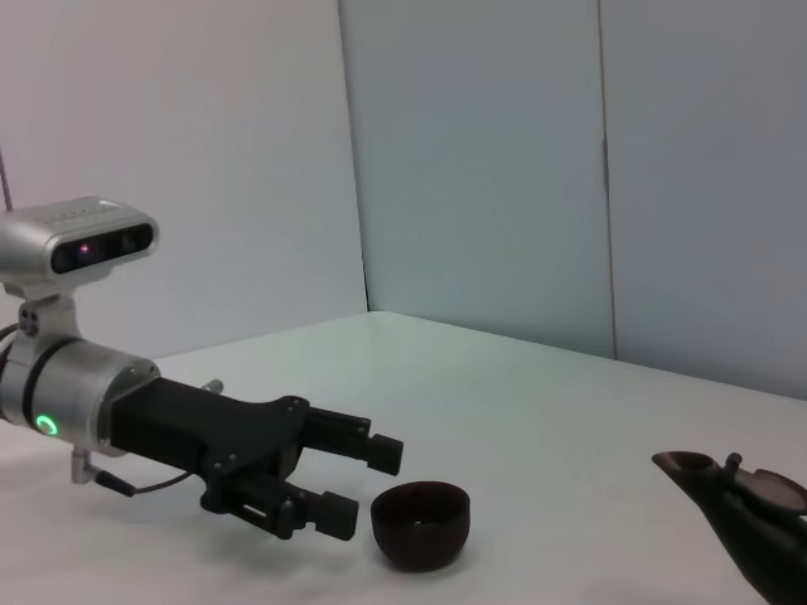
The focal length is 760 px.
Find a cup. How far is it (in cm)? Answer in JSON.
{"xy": [421, 521], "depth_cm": 40.7}
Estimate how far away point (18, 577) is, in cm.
40.7
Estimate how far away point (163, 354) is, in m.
0.86
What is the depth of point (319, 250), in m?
0.96
